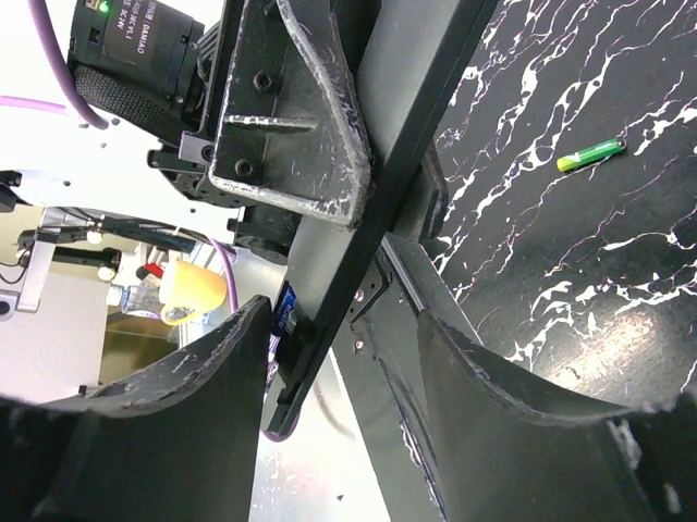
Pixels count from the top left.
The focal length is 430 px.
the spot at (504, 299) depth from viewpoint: 34.4 centimetres
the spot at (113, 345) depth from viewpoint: 279.5 centimetres
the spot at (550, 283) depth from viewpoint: 31.7 centimetres
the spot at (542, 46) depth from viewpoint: 37.4 centimetres
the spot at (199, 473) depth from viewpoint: 7.0 centimetres
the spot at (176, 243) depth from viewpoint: 99.2 centimetres
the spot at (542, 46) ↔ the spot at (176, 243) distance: 85.8 centimetres
